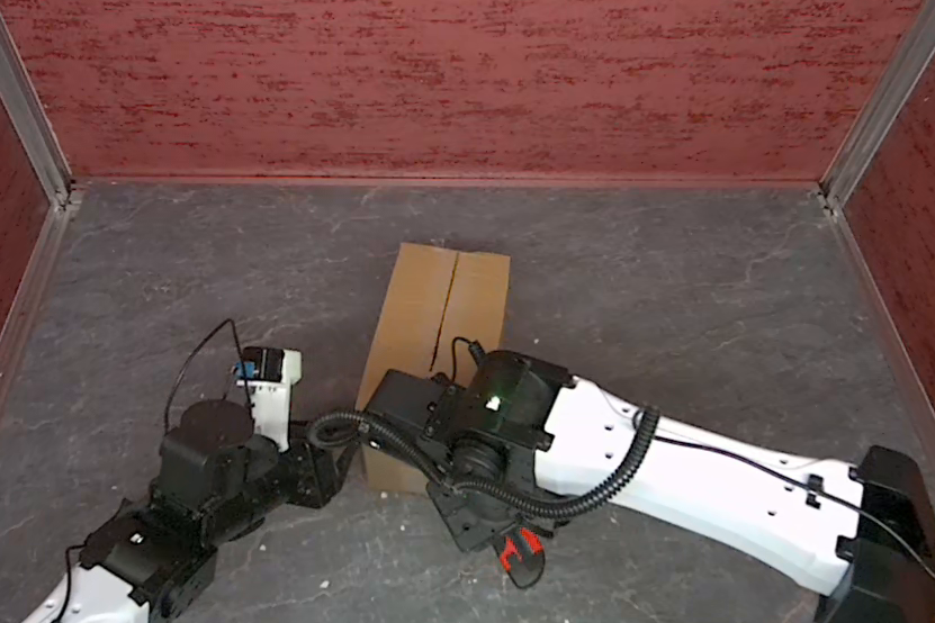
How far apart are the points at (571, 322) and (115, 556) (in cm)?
66.0
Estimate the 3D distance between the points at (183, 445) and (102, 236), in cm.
64.9
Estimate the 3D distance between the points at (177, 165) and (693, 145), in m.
0.78
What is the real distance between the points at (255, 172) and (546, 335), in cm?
51.7
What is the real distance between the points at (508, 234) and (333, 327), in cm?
29.0
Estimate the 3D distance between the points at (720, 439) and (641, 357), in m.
0.57
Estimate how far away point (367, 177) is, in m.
1.27
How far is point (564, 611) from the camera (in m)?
0.85
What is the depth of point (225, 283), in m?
1.12
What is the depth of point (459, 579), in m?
0.86
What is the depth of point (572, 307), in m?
1.09
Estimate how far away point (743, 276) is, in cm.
113.4
